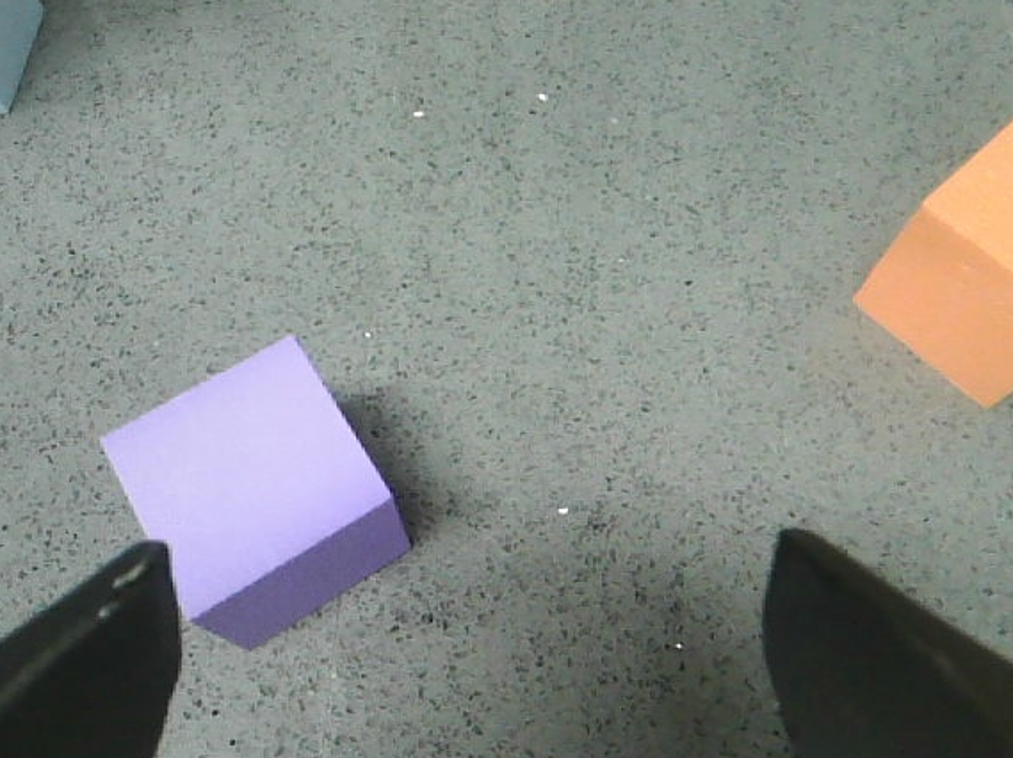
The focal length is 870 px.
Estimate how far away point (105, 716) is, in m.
0.10
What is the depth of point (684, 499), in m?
0.30
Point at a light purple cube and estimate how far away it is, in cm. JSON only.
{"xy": [246, 472], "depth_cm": 24.3}
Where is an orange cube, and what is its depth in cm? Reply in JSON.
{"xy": [958, 289], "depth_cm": 28.4}
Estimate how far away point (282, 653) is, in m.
0.28
